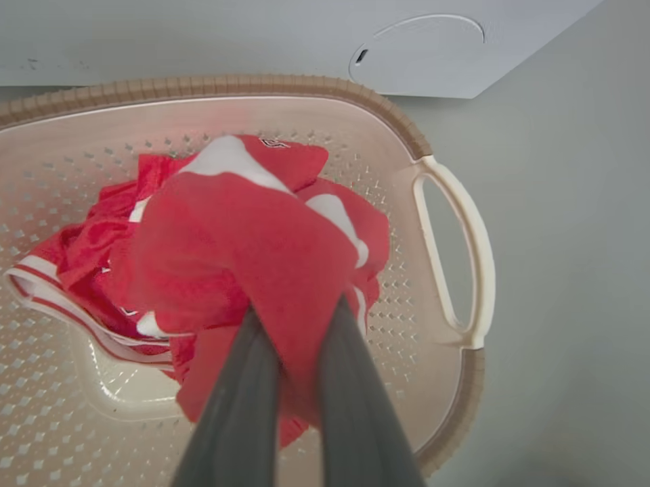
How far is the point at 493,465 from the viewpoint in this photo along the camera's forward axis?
36.3 centimetres

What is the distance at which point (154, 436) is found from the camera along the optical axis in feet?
0.83

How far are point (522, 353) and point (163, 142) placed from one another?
16.53 inches

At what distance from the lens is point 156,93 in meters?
0.18

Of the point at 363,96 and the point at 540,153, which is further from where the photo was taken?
the point at 540,153

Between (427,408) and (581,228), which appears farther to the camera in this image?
(581,228)

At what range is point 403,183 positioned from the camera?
24.2cm

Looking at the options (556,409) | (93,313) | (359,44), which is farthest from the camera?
(556,409)

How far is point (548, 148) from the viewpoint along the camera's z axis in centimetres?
43.0

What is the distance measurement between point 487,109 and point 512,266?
0.646 feet

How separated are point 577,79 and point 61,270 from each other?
2.053ft

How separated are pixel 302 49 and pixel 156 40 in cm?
11.5

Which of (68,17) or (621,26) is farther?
(621,26)

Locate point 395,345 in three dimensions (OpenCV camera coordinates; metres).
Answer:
(0.055, 0.080, 0.266)

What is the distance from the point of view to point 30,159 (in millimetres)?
189

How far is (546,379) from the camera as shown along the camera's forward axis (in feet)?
1.27

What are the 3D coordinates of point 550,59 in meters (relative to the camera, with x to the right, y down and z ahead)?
(0.308, -0.252, 0.451)

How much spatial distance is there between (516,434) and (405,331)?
0.24 metres

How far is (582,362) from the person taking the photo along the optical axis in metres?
0.40

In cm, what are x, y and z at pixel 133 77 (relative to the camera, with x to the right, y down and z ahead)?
(-17.3, -15.1, 28.5)

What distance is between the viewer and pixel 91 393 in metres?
0.26

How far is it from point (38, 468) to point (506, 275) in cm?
44.7

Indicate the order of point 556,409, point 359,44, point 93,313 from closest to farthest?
point 93,313
point 359,44
point 556,409
